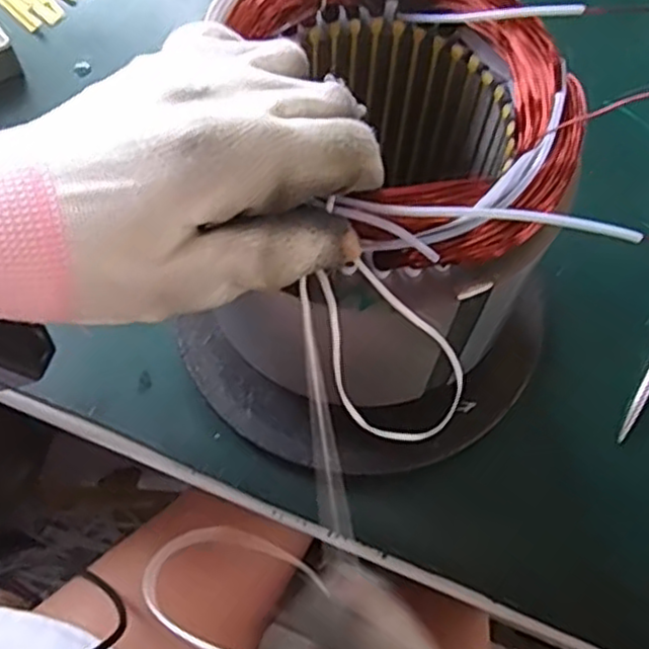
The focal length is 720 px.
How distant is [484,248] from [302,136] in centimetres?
7.8

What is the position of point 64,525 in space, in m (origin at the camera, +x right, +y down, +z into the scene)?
(-0.366, 0.283, 1.044)

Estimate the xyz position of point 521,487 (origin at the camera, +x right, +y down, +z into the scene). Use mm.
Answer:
(100, 83, 362)

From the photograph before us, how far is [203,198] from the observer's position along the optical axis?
7.75 inches

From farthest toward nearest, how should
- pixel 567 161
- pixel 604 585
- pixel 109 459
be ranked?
pixel 109 459 > pixel 604 585 > pixel 567 161

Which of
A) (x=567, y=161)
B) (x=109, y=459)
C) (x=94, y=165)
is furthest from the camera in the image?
(x=109, y=459)

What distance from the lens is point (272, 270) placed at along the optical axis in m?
0.214

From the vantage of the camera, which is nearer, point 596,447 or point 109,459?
point 596,447

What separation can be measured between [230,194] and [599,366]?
10.15 inches

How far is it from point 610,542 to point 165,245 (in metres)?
0.278

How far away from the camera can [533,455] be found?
1.206 ft

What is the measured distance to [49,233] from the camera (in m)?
0.191

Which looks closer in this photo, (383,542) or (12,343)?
(12,343)

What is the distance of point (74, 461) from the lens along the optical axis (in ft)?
3.465

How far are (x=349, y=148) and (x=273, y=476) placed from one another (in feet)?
0.670

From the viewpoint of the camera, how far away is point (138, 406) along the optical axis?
381mm

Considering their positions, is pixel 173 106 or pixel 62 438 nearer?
pixel 173 106

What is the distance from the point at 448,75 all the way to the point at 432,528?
21.5 cm

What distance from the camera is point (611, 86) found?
47.5cm

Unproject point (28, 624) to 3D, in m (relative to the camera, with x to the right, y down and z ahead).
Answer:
(-0.192, 0.195, 0.486)

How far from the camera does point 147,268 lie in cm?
19.9

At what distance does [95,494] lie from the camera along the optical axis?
3.435 feet
